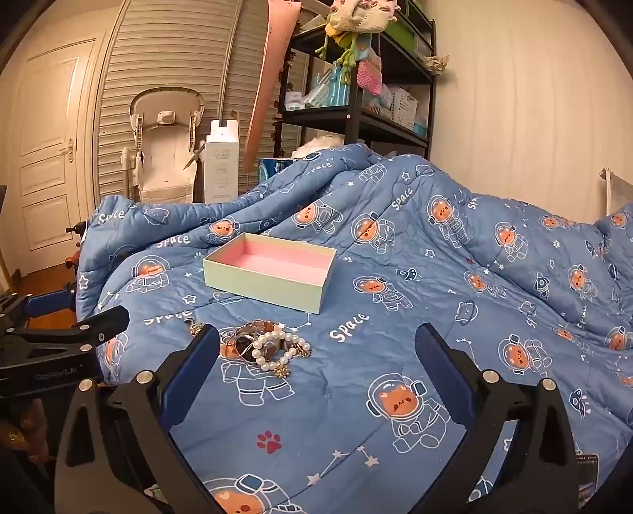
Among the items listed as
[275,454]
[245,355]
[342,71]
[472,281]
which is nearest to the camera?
[275,454]

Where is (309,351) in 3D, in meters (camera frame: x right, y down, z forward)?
(-0.008, 0.117, 0.280)

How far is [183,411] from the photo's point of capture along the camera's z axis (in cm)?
6.3

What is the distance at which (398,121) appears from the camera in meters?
1.047

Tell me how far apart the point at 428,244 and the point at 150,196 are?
131.6 cm

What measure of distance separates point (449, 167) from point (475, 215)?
3.092 feet

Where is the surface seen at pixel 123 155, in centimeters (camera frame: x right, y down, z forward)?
(-106.2, -55.1, 94.4)

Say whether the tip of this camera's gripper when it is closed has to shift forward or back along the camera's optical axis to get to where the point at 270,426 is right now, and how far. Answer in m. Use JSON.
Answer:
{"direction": "forward", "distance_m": 0.043}

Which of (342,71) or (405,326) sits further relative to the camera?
(342,71)

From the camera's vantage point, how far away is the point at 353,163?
668 millimetres

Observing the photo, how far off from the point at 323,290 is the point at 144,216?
1.250 feet

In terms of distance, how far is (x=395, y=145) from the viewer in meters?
1.436

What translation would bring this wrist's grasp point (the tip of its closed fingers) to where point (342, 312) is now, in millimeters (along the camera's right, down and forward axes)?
(39, 50, 229)

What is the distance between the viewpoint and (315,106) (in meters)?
0.968

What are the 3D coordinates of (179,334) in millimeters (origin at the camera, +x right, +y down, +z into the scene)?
(-172, 101, 262)

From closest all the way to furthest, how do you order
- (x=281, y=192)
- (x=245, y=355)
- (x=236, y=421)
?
(x=236, y=421), (x=245, y=355), (x=281, y=192)

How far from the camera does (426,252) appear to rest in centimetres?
53.2

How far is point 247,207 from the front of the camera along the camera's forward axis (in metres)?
0.549

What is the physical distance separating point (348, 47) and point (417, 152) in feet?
2.928

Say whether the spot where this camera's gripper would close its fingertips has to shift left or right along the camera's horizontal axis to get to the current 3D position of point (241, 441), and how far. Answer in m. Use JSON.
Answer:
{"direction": "left", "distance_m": 0.063}

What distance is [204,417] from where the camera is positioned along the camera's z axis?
0.542ft

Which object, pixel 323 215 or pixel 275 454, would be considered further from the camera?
pixel 323 215

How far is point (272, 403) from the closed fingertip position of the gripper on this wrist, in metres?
0.132

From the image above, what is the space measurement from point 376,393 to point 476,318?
0.778 ft

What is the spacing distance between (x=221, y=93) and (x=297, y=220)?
56.02 inches

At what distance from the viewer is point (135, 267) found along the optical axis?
0.352 m

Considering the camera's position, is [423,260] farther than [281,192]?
No
